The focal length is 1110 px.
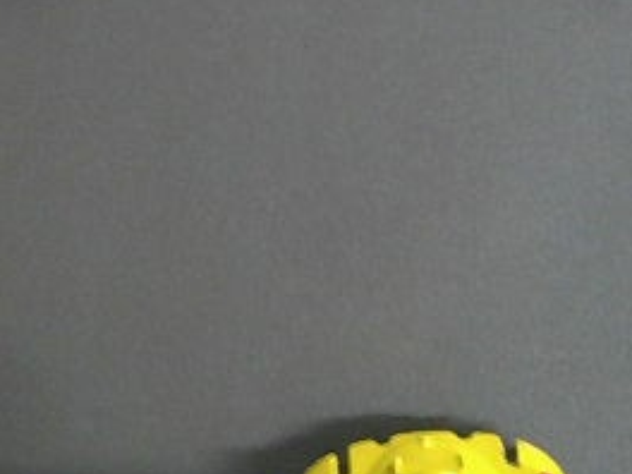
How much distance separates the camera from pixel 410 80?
17.6 centimetres

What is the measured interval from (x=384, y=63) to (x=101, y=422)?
0.073m

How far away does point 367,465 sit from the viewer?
0.539 feet

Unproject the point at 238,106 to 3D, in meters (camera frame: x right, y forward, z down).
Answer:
(-0.012, 0.176, -0.021)

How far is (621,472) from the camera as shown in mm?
176

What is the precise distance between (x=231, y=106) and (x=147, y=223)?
2.3 cm

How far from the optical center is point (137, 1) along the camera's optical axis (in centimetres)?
17.6

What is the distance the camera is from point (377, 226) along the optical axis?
0.176 meters

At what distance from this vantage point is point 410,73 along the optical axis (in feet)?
0.576

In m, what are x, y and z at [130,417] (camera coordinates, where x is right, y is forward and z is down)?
(-0.030, 0.177, 0.029)

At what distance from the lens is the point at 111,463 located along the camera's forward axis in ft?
0.581

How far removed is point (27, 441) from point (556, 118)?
0.099 m

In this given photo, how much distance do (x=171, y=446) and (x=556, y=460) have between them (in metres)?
0.061

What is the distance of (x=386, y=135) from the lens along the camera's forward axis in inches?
6.92

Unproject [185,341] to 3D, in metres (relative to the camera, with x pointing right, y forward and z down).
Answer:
(-0.021, 0.177, 0.017)

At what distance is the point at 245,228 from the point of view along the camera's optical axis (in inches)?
6.94

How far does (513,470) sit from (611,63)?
6.5 cm
